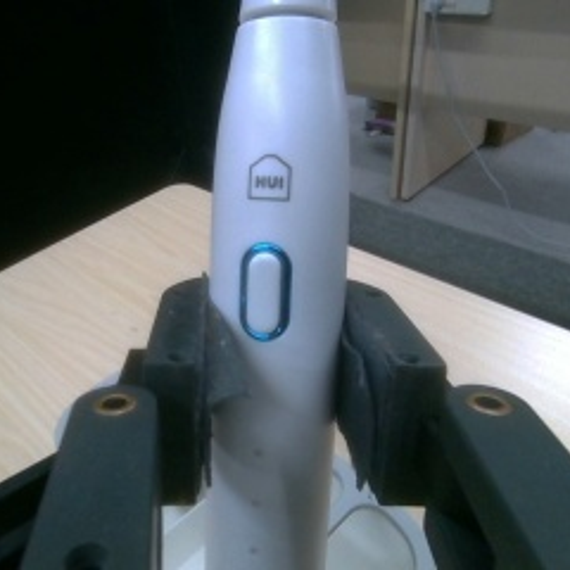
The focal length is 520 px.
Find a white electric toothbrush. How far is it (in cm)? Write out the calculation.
Position in the image: (281, 179)
Edge pixels: (209, 282), (342, 288)
Apparent size = √((342 − 209)² + (288 − 282)²) = 133 px
Actual size ≈ 2.3 cm
Depth = focal length × actual size ÷ apparent size = 520 × 2.3 ÷ 133 = 9.0 cm
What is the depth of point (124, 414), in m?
0.066
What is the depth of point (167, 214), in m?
0.583
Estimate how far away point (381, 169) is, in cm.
197.6
